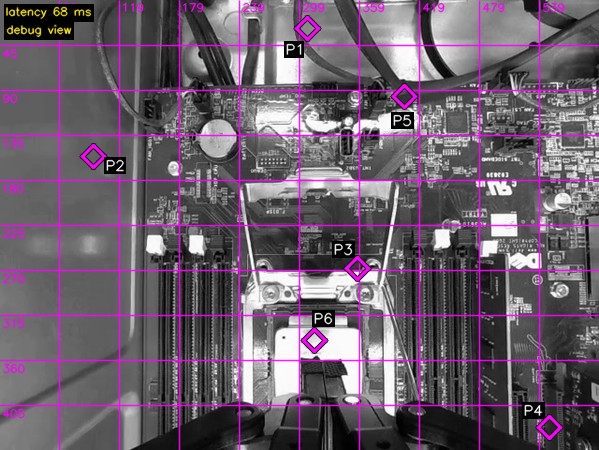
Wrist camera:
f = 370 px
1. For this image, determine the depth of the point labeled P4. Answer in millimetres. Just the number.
178
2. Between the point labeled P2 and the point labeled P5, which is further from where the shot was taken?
point labeled P5
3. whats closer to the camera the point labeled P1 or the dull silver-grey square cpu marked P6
dull silver-grey square cpu marked P6
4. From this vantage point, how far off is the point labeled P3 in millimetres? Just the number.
188
